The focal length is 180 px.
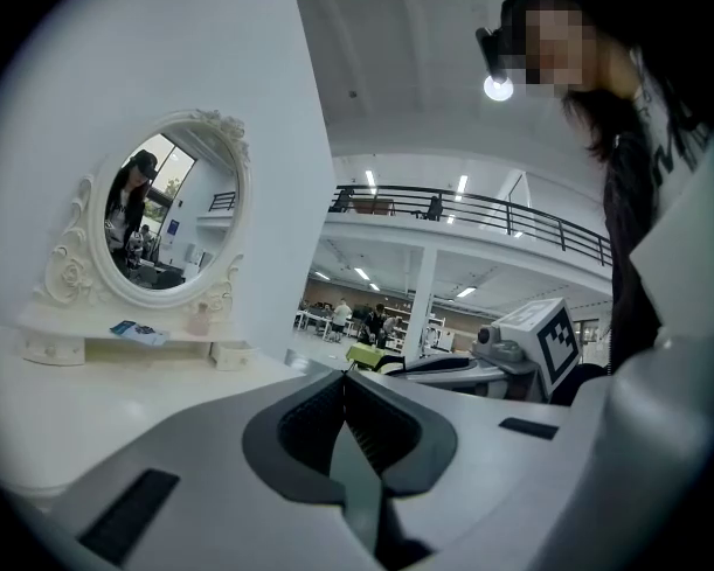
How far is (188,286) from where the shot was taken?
462 millimetres

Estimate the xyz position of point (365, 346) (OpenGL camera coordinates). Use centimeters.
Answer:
(17.4, -125.6, -353.1)

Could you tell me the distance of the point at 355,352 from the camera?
3.37 m

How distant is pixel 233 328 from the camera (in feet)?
2.22

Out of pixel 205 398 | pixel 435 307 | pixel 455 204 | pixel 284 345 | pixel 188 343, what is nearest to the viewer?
pixel 205 398

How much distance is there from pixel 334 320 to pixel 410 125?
18.965 ft

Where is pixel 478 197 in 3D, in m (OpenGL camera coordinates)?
(2.652, 1.888, -3.189)

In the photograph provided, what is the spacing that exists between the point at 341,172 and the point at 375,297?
4105 millimetres

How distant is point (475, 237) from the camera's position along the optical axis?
2.62 m

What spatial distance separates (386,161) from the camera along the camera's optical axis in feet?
13.72

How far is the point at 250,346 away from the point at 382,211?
11.307 feet

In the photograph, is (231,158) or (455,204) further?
(455,204)

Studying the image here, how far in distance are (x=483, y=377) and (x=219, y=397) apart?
21.78 inches

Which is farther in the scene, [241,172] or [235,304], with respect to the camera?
[235,304]

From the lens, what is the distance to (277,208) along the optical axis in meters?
0.80

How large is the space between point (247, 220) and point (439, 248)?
2.84 m

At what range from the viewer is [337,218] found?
3.36m

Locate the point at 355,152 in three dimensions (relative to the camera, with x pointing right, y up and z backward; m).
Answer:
(0.001, 3.400, -3.857)

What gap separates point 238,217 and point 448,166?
199.61 inches

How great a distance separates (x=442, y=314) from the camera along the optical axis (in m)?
5.90

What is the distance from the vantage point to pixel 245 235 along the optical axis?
0.65 m

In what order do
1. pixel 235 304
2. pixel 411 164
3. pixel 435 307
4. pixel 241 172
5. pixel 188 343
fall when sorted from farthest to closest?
pixel 435 307 > pixel 411 164 > pixel 235 304 > pixel 241 172 > pixel 188 343
